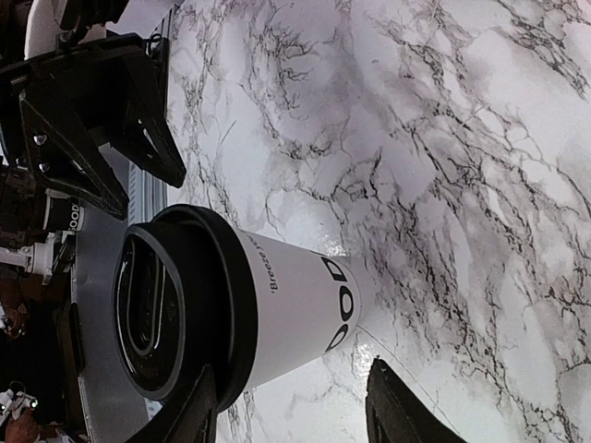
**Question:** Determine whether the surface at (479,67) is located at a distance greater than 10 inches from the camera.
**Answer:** no

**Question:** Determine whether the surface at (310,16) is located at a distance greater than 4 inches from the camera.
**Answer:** yes

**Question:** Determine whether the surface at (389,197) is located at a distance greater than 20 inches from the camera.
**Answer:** no

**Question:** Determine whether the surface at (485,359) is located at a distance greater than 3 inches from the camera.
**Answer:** yes

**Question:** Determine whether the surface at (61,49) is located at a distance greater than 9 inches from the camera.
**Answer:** no

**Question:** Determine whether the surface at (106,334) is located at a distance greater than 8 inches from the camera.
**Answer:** yes

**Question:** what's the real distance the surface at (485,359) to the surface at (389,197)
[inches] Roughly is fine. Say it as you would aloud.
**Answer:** four inches

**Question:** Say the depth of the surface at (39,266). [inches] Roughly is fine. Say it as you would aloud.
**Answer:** thirty-two inches

